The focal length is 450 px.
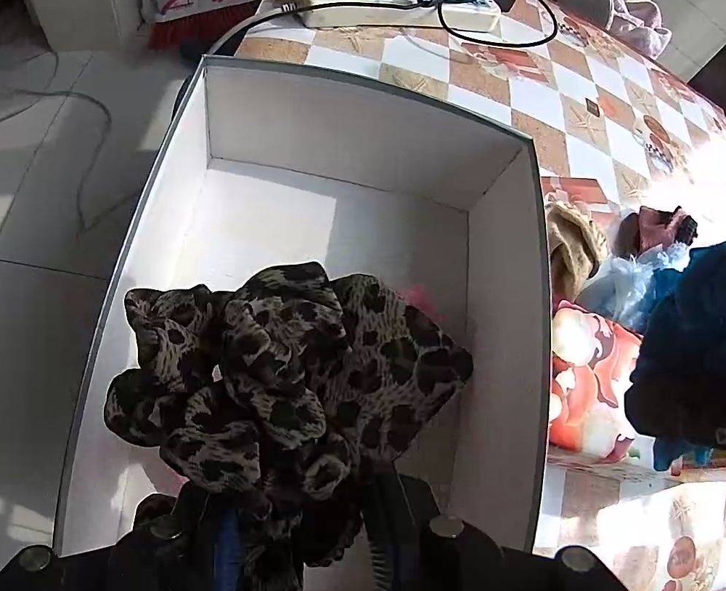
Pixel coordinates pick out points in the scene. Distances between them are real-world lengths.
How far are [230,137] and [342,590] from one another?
299 mm

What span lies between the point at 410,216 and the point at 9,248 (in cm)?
90.7

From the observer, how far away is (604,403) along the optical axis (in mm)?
240

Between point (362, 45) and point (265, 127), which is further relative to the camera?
point (362, 45)

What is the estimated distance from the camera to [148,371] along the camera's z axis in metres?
0.085

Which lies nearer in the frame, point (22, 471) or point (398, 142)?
point (398, 142)

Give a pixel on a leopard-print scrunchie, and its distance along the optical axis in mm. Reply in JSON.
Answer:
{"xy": [287, 373], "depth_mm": 86}

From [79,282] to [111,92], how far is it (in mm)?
526

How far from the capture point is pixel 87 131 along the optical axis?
874mm

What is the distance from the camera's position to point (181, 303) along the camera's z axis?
0.312 feet

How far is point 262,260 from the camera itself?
28.3cm

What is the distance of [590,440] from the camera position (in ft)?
0.764

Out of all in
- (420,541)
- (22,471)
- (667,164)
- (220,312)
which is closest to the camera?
(420,541)

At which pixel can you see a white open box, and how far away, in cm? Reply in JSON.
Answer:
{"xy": [352, 133], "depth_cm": 27.2}

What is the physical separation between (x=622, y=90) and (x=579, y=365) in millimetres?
449

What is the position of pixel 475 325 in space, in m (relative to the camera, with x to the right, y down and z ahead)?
(0.075, 0.019, 0.290)

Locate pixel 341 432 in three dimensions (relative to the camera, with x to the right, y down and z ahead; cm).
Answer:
(-0.4, 3.0, 9.3)

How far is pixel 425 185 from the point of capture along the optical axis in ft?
1.022

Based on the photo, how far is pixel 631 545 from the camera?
28.0cm
